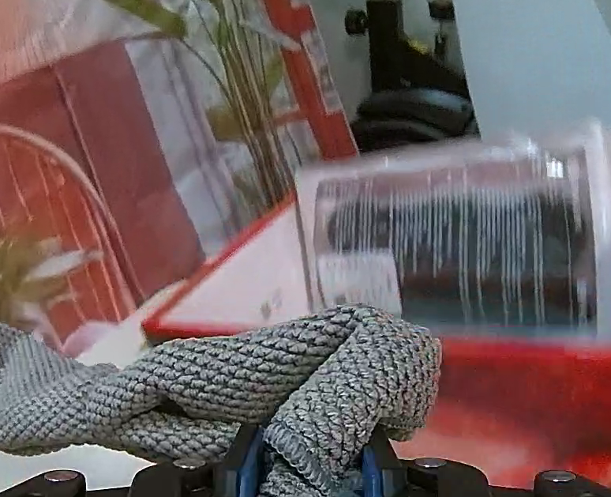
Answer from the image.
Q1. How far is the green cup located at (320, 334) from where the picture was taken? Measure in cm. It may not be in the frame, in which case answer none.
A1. none

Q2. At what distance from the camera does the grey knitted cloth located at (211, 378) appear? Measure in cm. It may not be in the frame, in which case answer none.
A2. ~14.8 centimetres

